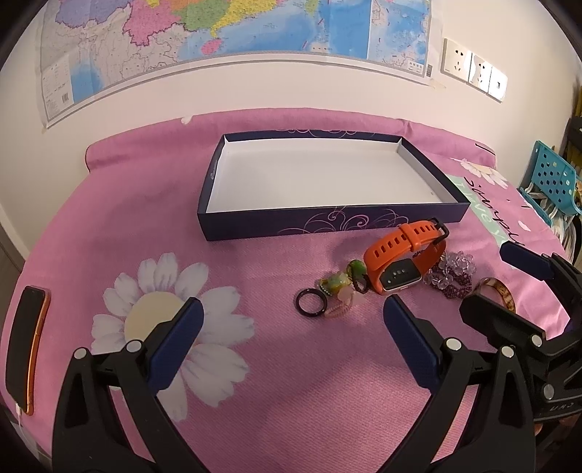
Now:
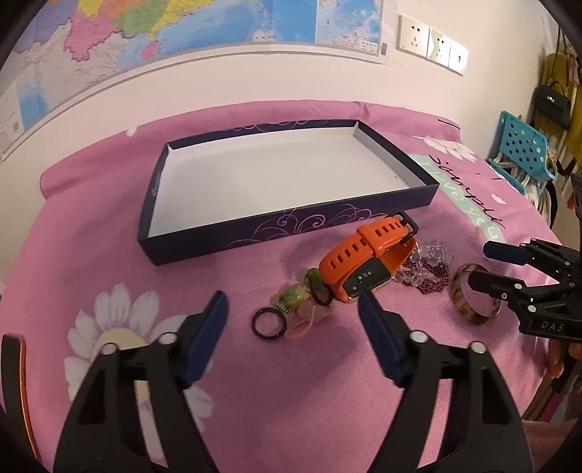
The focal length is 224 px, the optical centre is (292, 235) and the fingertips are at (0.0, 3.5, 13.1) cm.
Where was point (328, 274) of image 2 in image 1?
[371, 262]
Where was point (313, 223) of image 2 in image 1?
[358, 222]
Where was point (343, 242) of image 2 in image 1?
[386, 236]
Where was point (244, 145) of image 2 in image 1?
[296, 147]
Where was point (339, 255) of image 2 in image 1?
[382, 246]
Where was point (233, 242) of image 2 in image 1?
[285, 229]
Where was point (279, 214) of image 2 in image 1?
[331, 209]
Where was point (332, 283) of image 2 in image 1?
[372, 270]
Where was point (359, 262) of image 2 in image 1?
[398, 254]
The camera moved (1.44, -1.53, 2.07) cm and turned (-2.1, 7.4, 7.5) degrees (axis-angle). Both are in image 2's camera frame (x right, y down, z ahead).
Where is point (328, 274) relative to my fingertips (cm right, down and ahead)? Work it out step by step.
Same point in image 1: (371, 262)
Lens distortion: small
Without the rotation = (371, 262) rotated by (2.1, -7.4, -7.5) degrees = (342, 245)
Disparity in y = 245 - 274 = -29 px
Pixels from centre = 245 - 235 = 10 px
Depth = (focal length × move down - pixels from centre × move ahead) / disparity = (224 × (-1.53) - 10 × 2.07) / (-29) = (-342.72 - 20.7) / (-29) = -363.42 / (-29) = 12.5 cm
Right of the camera = (x - centre x) × depth / focal length = (328 - 292) × 12.5 / 224 = 2.0 cm
Down from the camera = (y - centre y) × depth / focal length = (274 - 235) × 12.5 / 224 = 2.2 cm
From the fingertips = (right, down, depth) - fingertips = (2.0, 2.2, 12.5) - (0.0, 3.5, 13.1) = (2.0, -1.3, -0.6) cm
Would the fingertips close on that exact spot? maybe
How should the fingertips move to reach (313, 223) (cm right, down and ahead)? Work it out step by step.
Same point in image 1: (358, 222)
Lens distortion: too large to triangulate
Estimated depth ≈ 18.6 cm
Right of the camera = (x - centre x) × depth / focal length = (313 - 292) × 18.6 / 224 = 1.7 cm
Down from the camera = (y - centre y) × depth / focal length = (223 - 235) × 18.6 / 224 = -1.0 cm
From the fingertips = (right, down, depth) - fingertips = (1.7, -1.0, 18.6) - (0.0, 3.5, 13.1) = (1.7, -4.5, 5.5) cm
Would the fingertips close on that exact spot? no
